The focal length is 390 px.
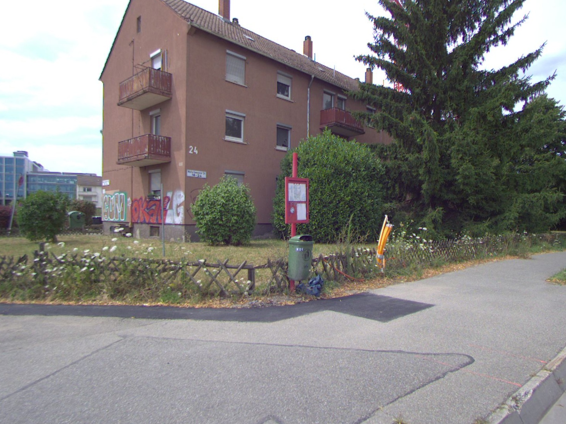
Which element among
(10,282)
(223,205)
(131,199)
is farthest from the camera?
(131,199)

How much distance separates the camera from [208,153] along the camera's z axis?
1757 cm

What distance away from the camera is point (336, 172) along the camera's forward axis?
53.6 ft

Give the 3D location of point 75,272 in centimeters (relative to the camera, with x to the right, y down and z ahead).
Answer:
(-340, 95, 633)

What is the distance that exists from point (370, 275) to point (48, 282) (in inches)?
237

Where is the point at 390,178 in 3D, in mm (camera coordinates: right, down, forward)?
(5388, -1623, 19293)

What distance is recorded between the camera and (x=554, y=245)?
53.2 ft

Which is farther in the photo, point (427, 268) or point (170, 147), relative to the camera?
point (170, 147)

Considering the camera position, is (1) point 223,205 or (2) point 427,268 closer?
(2) point 427,268

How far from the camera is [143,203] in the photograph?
767 inches

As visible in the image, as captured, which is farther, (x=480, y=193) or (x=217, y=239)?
(x=480, y=193)

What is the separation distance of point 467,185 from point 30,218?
18002mm

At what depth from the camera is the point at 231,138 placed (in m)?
18.4

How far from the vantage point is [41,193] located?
50.6ft

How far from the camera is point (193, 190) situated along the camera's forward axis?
55.8ft

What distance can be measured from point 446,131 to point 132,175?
16160 mm

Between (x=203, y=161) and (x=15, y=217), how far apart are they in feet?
25.3

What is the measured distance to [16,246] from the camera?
44.9ft

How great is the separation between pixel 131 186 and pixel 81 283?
587 inches

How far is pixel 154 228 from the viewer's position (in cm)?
1904

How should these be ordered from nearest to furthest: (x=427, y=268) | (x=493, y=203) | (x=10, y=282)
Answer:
(x=10, y=282) < (x=427, y=268) < (x=493, y=203)

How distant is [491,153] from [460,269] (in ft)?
38.5

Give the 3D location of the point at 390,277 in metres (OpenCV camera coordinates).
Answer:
(2.31, 1.36, 8.28)
